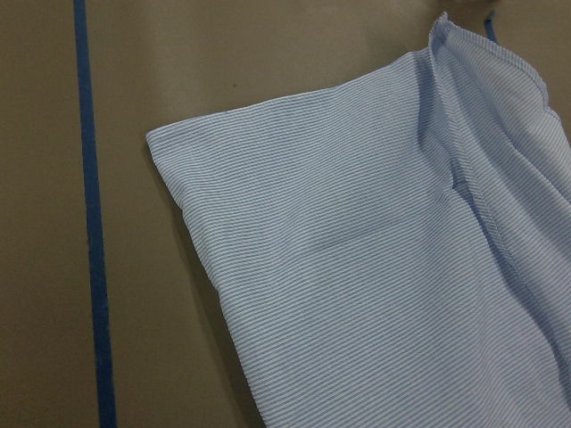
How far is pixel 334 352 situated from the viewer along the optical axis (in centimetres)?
27.6

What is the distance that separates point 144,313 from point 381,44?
0.322m

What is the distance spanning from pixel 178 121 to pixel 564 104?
0.370m

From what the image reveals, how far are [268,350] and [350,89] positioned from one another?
23.3 cm

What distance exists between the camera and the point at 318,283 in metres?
0.293

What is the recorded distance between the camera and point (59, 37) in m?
0.346

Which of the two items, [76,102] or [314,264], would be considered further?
[76,102]

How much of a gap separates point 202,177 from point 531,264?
260mm

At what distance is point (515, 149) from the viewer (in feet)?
1.113

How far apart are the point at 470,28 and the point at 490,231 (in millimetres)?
229

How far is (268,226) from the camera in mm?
303

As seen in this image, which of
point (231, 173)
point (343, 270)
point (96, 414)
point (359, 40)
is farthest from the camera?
point (359, 40)

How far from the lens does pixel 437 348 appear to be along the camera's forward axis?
291 millimetres

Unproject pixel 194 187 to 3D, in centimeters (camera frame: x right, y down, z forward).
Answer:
(-6.9, -2.2, 31.0)

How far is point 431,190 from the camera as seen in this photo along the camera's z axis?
0.346 meters

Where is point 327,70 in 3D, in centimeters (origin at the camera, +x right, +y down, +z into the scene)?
(3.8, -13.3, 37.9)

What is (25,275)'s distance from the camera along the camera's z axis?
273 mm

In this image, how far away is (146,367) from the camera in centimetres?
26.5

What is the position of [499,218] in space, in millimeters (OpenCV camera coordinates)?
(172, 2, 335)

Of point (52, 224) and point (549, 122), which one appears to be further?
point (549, 122)

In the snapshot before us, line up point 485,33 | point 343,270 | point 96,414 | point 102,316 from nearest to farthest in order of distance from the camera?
point 96,414 → point 102,316 → point 343,270 → point 485,33

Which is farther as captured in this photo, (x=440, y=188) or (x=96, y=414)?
(x=440, y=188)

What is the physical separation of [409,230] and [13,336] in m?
0.283
